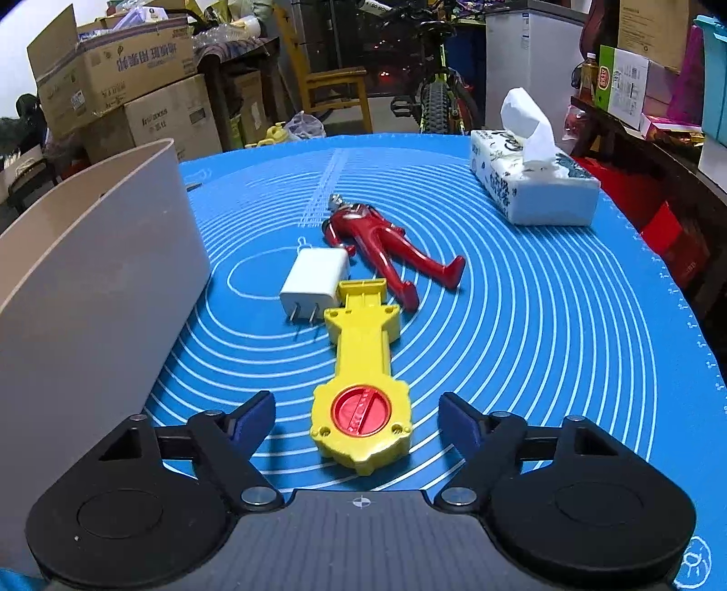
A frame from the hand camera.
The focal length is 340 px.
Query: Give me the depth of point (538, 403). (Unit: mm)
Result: The camera is 164 millimeters from point (538, 403).
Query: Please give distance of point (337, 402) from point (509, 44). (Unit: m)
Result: ~1.668 meters
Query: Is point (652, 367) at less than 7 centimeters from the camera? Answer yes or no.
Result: No
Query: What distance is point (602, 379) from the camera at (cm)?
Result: Its depth is about 16.6 centimeters.
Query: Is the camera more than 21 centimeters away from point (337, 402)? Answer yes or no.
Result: No
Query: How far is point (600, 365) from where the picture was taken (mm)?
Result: Estimated at 173 millimeters.
